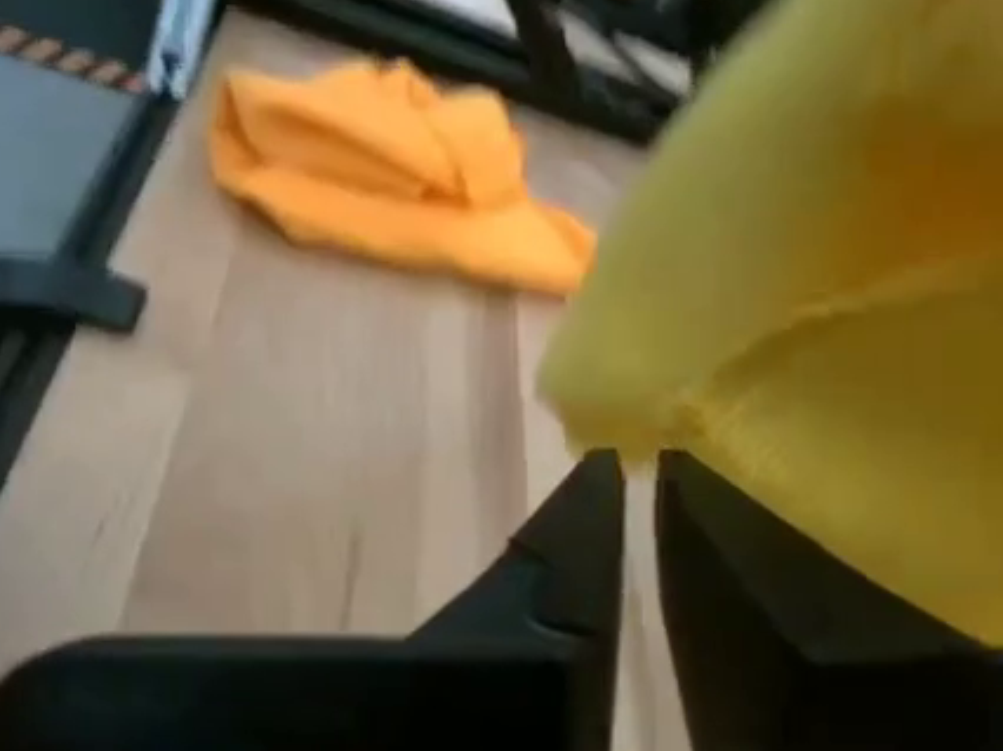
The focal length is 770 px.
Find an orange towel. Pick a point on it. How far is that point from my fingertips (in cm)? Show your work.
Where the fingertips would meet: pixel (647, 473), depth ≈ 10.9 cm
Orange towel: pixel (373, 161), depth ≈ 37.0 cm
Ahead = object depth - fingertip depth = 37.0 - 10.9 = 26.1 cm
Right of the fingertips ≈ -10.8 cm
Down from the fingertips ≈ -10.7 cm
Distance = √(ahead² + right² + down²) = √(26.1² + (-10.8)² + (-10.7)²) = 30.2 cm
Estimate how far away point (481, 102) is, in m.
0.46
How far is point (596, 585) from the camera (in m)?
0.07
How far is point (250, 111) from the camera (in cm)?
36.1
